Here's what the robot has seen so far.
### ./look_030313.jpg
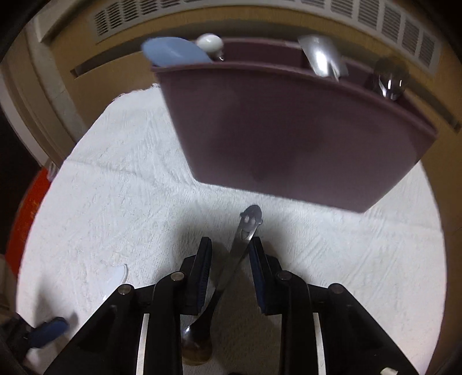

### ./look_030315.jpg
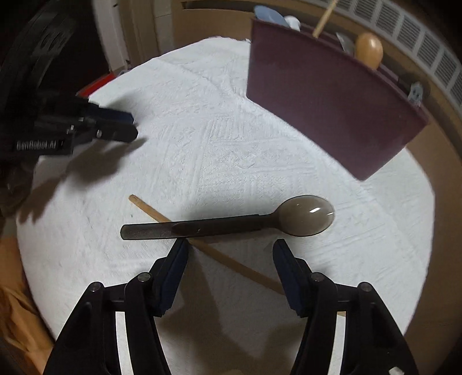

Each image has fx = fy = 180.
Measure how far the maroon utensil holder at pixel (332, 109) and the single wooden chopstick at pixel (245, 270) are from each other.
approximately 5.8 in

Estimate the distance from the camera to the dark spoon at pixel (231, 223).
approximately 5.1 in

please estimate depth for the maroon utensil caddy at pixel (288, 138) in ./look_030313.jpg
approximately 3.5 in

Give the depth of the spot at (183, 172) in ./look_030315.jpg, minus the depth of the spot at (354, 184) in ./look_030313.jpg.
1.9 in

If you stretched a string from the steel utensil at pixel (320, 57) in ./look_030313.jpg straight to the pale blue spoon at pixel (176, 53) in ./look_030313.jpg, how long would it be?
approximately 4.0 in

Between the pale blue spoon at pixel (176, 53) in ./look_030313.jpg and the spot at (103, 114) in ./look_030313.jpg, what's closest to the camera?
the pale blue spoon at pixel (176, 53) in ./look_030313.jpg

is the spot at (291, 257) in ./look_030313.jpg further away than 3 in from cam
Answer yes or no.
yes

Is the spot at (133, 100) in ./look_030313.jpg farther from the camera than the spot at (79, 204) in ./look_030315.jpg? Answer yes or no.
yes

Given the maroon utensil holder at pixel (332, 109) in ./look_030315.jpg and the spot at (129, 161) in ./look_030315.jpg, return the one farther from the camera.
the spot at (129, 161) in ./look_030315.jpg

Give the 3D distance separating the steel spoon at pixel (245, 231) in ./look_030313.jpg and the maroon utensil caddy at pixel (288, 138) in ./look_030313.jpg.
approximately 2.8 in

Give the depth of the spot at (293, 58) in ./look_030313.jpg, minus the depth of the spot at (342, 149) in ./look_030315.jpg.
-1.6 in

